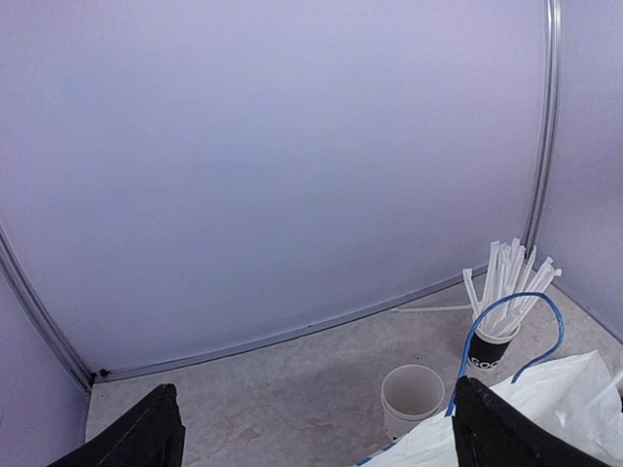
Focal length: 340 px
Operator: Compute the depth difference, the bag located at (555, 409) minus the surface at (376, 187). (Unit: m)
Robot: about -0.336 metres
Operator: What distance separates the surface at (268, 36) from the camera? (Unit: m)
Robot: about 0.456 metres
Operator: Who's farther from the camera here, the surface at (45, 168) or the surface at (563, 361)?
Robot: the surface at (45, 168)
